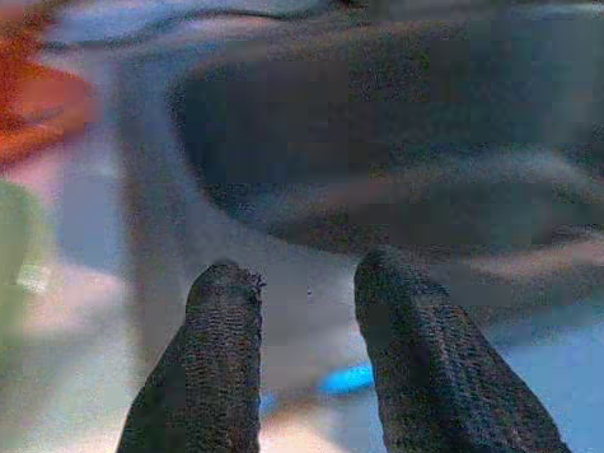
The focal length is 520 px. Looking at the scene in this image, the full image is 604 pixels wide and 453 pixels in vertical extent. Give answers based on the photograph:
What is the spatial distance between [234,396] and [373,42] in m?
0.47

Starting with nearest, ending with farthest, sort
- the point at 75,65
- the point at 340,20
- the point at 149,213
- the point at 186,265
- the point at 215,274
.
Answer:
the point at 215,274 < the point at 186,265 < the point at 149,213 < the point at 75,65 < the point at 340,20

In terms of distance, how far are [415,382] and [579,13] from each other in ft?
1.85

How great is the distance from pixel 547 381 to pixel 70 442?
13.1 centimetres

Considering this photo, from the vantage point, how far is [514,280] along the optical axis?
172 millimetres

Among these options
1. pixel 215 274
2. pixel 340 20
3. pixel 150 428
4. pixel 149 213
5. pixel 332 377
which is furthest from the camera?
pixel 340 20

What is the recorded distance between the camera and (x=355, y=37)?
48.3cm

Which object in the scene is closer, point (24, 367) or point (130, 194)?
point (24, 367)

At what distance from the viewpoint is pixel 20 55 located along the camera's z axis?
27.4 centimetres

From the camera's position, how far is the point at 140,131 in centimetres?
31.1

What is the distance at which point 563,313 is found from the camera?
0.523ft

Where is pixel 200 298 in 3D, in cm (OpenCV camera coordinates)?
(-1.7, 1.2, 8.4)

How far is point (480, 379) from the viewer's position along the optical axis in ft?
0.21

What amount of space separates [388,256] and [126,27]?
0.48 metres

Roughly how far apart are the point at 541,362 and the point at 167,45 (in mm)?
440

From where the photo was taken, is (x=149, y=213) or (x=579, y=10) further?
(x=579, y=10)

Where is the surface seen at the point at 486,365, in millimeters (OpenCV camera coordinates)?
(24, 18, 67)

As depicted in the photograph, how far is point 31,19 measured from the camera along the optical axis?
0.27 m

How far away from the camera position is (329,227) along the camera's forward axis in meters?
0.51

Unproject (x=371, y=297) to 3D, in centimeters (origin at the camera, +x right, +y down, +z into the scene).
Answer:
(1.3, 1.3, 9.3)

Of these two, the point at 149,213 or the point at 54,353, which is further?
the point at 149,213

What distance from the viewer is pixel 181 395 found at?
6.2cm

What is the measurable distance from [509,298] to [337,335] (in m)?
0.06
